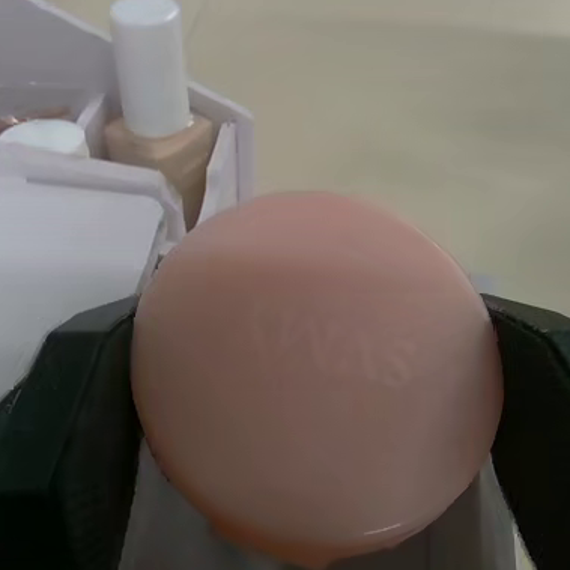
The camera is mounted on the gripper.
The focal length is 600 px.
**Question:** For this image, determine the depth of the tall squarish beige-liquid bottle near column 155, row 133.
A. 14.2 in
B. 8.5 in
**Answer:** B

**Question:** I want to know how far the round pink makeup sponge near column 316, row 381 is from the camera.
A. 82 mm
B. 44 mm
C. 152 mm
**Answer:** A

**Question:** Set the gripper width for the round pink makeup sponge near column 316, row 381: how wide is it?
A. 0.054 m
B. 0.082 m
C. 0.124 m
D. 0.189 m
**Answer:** A

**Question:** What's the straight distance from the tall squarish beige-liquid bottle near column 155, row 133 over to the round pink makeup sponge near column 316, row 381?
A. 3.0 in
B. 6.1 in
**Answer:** B

